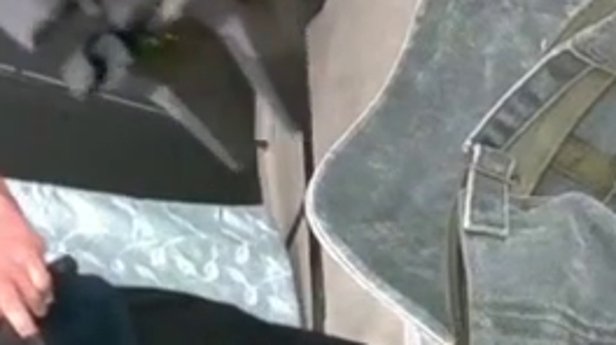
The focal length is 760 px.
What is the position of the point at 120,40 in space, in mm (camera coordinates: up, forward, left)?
(60, 364, 85)

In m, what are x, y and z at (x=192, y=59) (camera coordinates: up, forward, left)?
(0.054, 0.381, 0.055)

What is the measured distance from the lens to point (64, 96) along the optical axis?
2632mm

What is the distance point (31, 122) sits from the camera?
2514 millimetres

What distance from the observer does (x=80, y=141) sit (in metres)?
2.571

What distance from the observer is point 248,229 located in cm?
269.5

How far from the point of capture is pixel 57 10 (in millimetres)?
334

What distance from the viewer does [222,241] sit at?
8.530ft

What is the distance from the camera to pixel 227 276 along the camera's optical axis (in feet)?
8.224

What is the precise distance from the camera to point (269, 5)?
0.335m

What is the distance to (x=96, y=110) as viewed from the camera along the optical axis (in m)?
2.693
